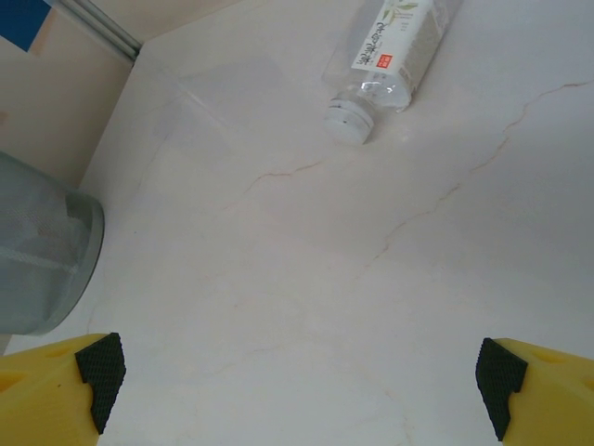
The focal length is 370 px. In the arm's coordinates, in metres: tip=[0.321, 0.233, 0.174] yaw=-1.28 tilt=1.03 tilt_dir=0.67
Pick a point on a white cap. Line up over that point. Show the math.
White cap: at (347, 121)
Where the gripper would land: (440, 380)
Gap right in the image ≈ -0.030 m
Gap up in the image ≈ 0.181 m
Image right, in the arm's axes = (cos(yaw), sin(yaw)) = (cos(-1.28), sin(-1.28)) = (0.287, -0.958)
Image up, in the arm's axes = (-sin(yaw), cos(yaw)) = (0.958, 0.287)
Move = gap right × image right + gap up × image up = -0.030 × (0.287, -0.958) + 0.181 × (0.958, 0.287) = (0.165, 0.081) m
New position = tip + move = (0.321, 0.233) + (0.165, 0.081) = (0.486, 0.314) m
Length of the move = √(0.165² + 0.081²) = 0.184 m
Lined up already (within 0.02 m)? 0.184 ≥ 0.02, so no
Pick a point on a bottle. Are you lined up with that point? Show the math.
Bottle: at (378, 65)
Where the gripper would land: (440, 380)
Gap right in the image ≈ 0.001 m
Gap up in the image ≈ 0.215 m
Image right, in the arm's axes = (cos(yaw), sin(yaw)) = (cos(-1.28), sin(-1.28)) = (0.287, -0.958)
Image up, in the arm's axes = (-sin(yaw), cos(yaw)) = (0.958, 0.287)
Move = gap right × image right + gap up × image up = 0.001 × (0.287, -0.958) + 0.215 × (0.958, 0.287) = (0.206, 0.061) m
New position = tip + move = (0.321, 0.233) + (0.206, 0.061) = (0.527, 0.294) m
Length of the move = √(0.206² + 0.061²) = 0.215 m
Lined up (within 0.02 m)? 0.215 ≥ 0.02, so no
